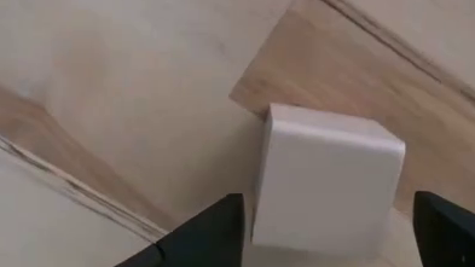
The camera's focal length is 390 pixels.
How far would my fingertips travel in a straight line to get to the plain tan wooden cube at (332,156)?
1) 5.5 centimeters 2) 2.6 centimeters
2)
